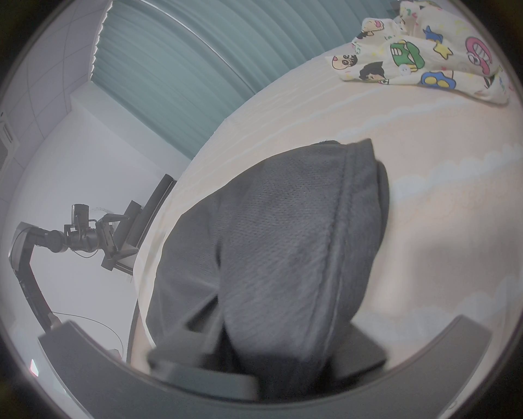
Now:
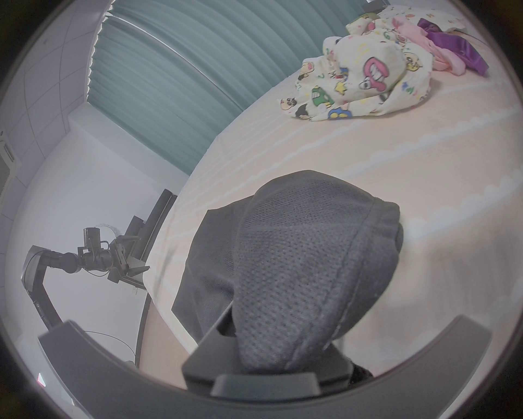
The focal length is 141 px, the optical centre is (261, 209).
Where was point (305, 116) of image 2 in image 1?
[377, 77]
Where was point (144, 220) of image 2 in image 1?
[142, 205]
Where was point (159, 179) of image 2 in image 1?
[160, 163]
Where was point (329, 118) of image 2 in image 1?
[421, 83]
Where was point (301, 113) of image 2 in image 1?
[371, 72]
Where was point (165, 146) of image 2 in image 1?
[169, 128]
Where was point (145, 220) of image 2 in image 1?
[143, 206]
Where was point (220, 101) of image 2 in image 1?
[232, 82]
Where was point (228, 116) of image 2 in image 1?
[239, 100]
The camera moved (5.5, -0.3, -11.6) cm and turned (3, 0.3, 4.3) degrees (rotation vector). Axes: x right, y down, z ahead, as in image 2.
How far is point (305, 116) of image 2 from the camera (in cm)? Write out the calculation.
In image 1: (377, 77)
Lens distortion: too large to triangulate
Depth by eye: about 23.2 cm
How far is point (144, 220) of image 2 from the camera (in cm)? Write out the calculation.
In image 1: (142, 205)
Lens distortion: too large to triangulate
Depth by eye: about 181.0 cm
